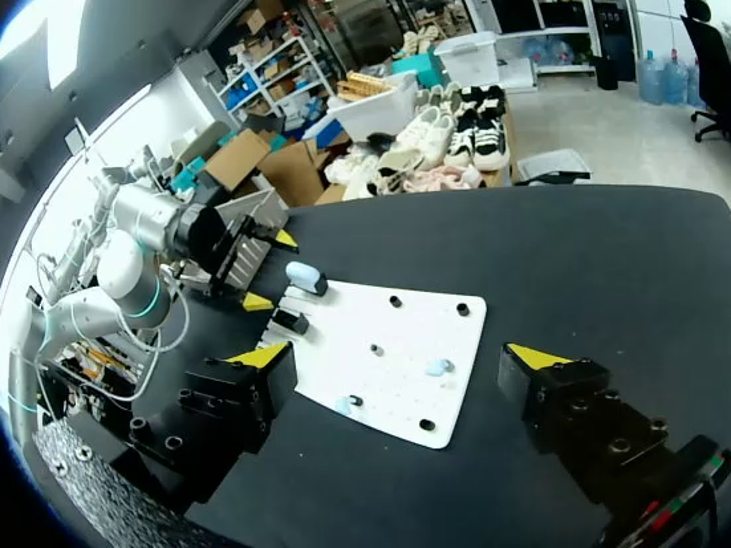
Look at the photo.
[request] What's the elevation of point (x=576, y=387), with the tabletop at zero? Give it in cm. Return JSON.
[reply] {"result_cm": 19}
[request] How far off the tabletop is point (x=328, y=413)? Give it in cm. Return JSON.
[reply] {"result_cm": 0}
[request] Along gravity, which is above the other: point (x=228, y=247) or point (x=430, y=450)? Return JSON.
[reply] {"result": "point (x=228, y=247)"}
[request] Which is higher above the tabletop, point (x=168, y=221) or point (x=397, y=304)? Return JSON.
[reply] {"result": "point (x=168, y=221)"}
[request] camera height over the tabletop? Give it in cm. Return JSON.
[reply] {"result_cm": 27}
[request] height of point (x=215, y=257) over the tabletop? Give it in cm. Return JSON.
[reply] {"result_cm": 13}
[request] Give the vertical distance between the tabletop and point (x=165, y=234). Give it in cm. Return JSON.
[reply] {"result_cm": 20}
